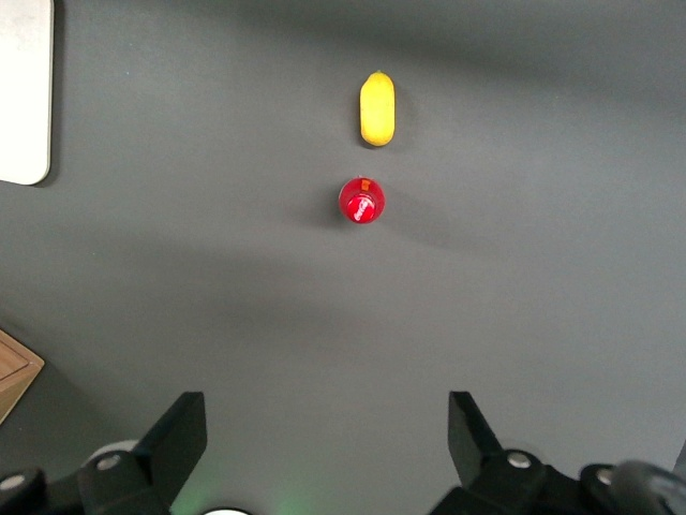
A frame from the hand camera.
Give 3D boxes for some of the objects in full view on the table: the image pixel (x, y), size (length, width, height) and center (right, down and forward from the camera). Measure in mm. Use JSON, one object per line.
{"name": "red bottle", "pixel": [361, 200], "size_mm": [44, 41, 174], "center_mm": [22, -71, 473]}

